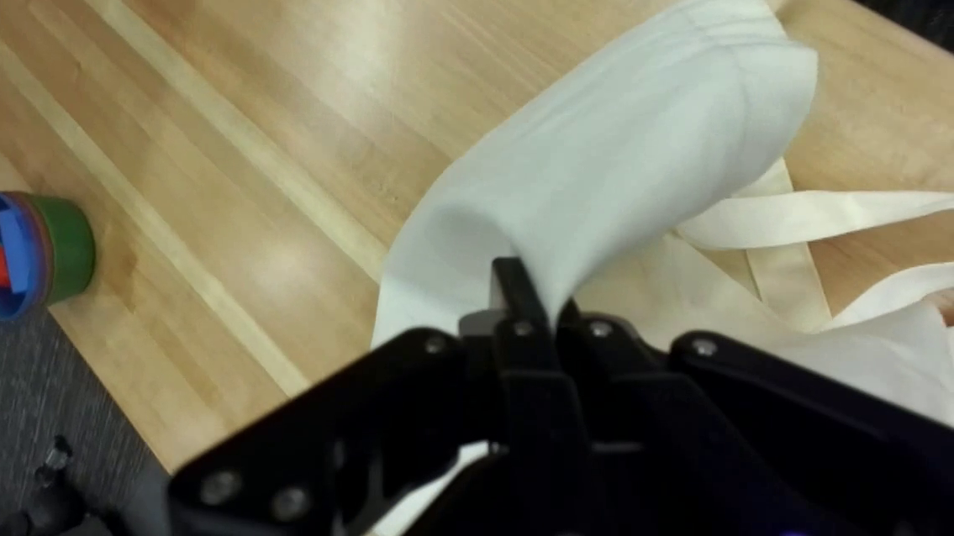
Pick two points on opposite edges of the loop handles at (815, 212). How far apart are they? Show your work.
Real size: about 2.4 cm
Endpoints: (813, 190), (818, 239)
Size in pixels = sqrt((818 - 813)^2 + (239 - 190)^2) = 49 px
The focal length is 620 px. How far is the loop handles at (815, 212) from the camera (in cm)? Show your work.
Depth = focal length * real size / size in pixels = 620 * 2.4 / 49 = 30.4 cm
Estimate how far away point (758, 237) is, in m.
0.30
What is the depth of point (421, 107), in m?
0.41
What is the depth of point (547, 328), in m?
0.13
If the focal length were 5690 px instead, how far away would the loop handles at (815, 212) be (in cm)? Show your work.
Depth = focal length * real size / size in pixels = 5690 * 2.4 / 49 = 278.7 cm
